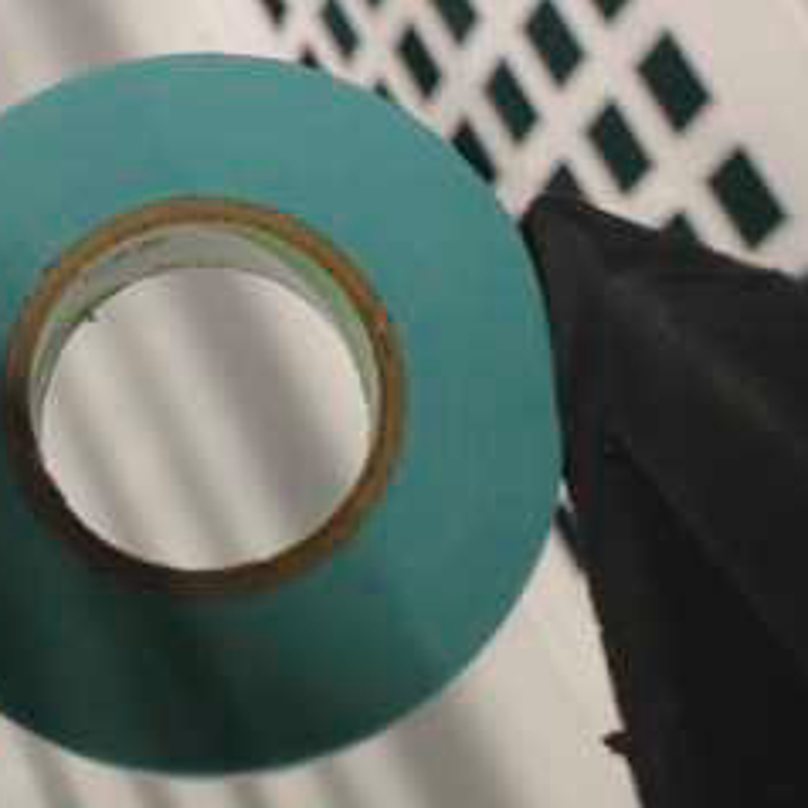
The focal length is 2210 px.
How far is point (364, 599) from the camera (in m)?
0.152
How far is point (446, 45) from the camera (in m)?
0.293
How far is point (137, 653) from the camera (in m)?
0.152
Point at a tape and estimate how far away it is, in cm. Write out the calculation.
Location: (144, 168)
Edges: (207, 56), (207, 772)
Size in the image = 772 - 56 = 716 px
True size ≈ 5.2 cm
Depth = focal length * true size / size in the image = 2210 * 5.2 / 716 = 16.1 cm
